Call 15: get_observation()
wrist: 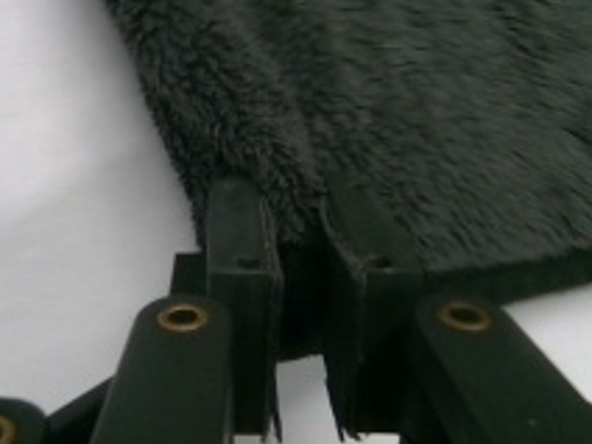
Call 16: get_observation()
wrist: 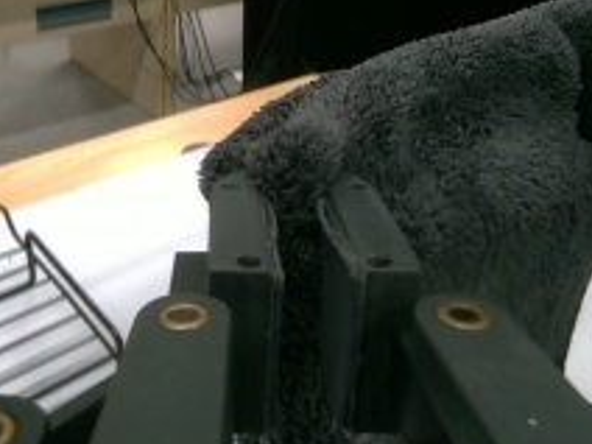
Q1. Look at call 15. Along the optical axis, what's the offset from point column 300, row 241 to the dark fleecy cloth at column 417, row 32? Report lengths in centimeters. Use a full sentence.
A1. Along the optical axis, the dark fleecy cloth at column 417, row 32 is offset behind point column 300, row 241 by 5.4 cm.

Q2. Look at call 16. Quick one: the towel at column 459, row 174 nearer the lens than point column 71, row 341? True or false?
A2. True.

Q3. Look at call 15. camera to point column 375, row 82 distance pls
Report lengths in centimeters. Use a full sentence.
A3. As far as I can tell, point column 375, row 82 is 13.5 cm from the camera.

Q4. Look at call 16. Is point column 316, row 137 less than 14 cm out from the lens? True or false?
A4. True.

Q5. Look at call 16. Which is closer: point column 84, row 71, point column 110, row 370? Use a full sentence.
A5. Out of point column 84, row 71 and point column 110, row 370, closest to the camera is point column 110, row 370.

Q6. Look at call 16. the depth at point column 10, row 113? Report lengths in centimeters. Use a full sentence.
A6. Looking through the camera, point column 10, row 113 is about 174.8 cm away.

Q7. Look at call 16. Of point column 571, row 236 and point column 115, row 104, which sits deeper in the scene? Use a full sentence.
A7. Checking point column 571, row 236 against point column 115, row 104, the farther from the camera turns out to be point column 115, row 104.

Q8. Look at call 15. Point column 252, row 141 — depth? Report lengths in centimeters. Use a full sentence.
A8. The depth at point column 252, row 141 is 11.0 cm.

